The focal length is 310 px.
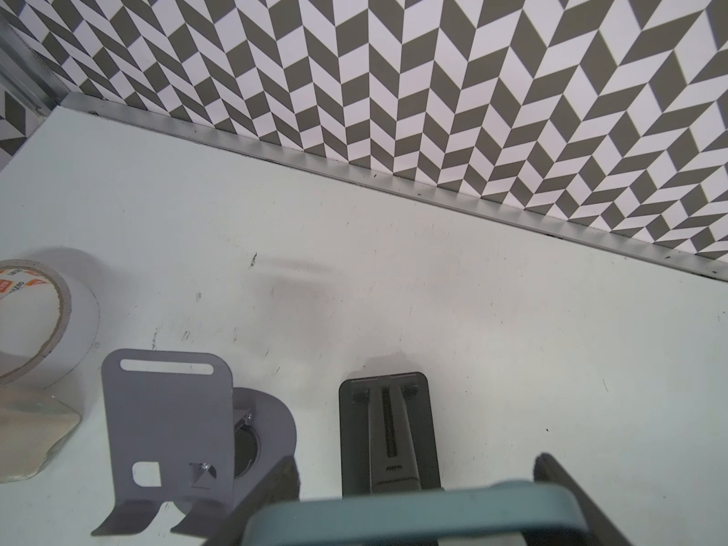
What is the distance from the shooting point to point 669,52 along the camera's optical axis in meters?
0.182

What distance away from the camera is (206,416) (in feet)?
0.522

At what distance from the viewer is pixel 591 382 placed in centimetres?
24.1

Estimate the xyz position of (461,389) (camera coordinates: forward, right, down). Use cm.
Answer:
(24.2, 8.3, 9.2)

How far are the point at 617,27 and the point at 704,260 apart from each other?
0.288 m

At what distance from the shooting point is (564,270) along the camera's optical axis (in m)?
0.283

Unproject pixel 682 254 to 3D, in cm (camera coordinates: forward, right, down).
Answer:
(30.4, 36.2, -2.3)

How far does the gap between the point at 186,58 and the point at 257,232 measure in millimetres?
156

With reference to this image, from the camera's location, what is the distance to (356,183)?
0.346 metres

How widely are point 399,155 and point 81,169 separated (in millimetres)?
303

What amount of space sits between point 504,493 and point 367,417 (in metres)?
0.179

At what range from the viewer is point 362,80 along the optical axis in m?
0.271

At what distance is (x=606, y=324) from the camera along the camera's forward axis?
0.261 m

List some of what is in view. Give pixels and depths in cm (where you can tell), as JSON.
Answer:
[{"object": "black phone stand", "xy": [387, 426], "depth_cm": 18.5}, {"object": "table", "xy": [455, 307], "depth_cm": 27.2}, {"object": "tape roll", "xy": [6, 326]}, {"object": "grey metal stand", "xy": [166, 426], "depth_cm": 16.1}]

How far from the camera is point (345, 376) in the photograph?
249 mm

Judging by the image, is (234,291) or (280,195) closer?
(234,291)

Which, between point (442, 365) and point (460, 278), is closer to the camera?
point (442, 365)
